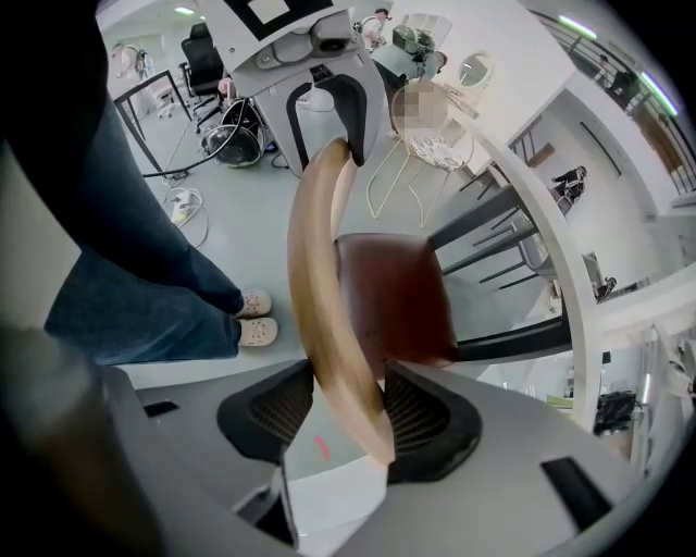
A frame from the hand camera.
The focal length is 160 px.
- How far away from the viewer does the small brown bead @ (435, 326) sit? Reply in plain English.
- I don't see the small brown bead anywhere in the frame.
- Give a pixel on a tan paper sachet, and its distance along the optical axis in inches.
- I can't answer that: there isn't a tan paper sachet in the photo.
